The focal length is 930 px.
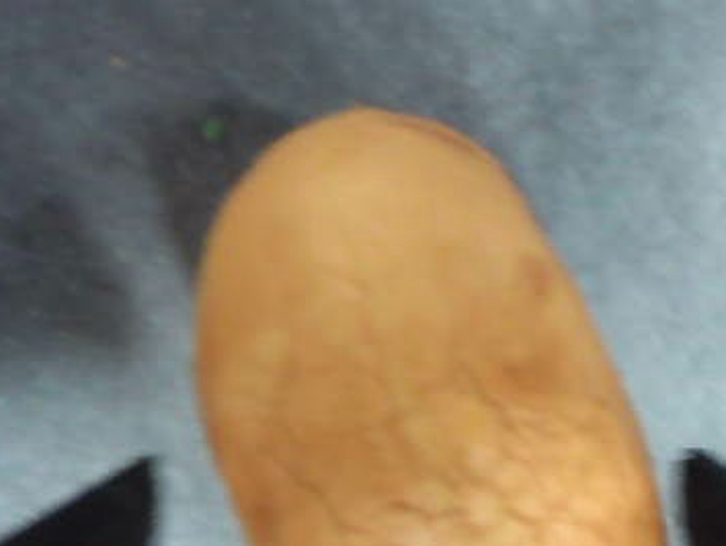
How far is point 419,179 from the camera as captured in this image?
116mm

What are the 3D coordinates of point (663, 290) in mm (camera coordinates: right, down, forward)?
(56, 3, 170)

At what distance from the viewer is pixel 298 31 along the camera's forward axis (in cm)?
15.1

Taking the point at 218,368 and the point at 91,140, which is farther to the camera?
the point at 91,140

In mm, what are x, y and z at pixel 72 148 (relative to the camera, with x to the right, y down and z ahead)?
(-45, -19, 149)

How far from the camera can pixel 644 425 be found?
17.5 centimetres

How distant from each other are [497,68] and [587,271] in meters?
0.040

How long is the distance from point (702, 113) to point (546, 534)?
0.089 m

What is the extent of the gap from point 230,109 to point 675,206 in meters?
0.081

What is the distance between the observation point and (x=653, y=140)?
164mm

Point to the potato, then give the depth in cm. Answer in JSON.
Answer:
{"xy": [429, 442], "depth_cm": 10.8}

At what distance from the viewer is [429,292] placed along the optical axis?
0.110 m

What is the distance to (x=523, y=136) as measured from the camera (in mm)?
160

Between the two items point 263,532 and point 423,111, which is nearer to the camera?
point 263,532

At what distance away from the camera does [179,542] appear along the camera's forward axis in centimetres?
16.4

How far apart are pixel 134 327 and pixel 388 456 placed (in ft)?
0.210

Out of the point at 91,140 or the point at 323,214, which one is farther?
the point at 91,140

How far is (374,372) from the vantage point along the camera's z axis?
108 mm
